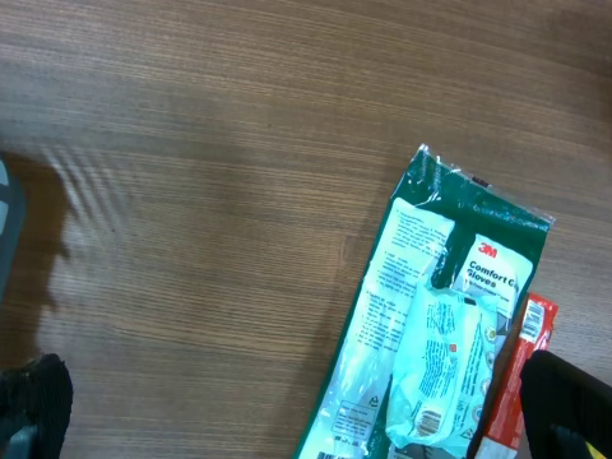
Question: distance camera the surface at (110, 89)
In cm, please. Leave out the unit.
Answer: 31.1

Question: I'd like the distance from the camera to the surface at (385, 231). In cm, please. Leave out the unit.
Answer: 31.9

Question: Report the depth value at the surface at (195, 46). In cm, please. Leave out the unit.
Answer: 32.3

Question: how far away is the surface at (385, 302) from the camera in this shot
In cm, please. Leave out the unit.
Answer: 30.9

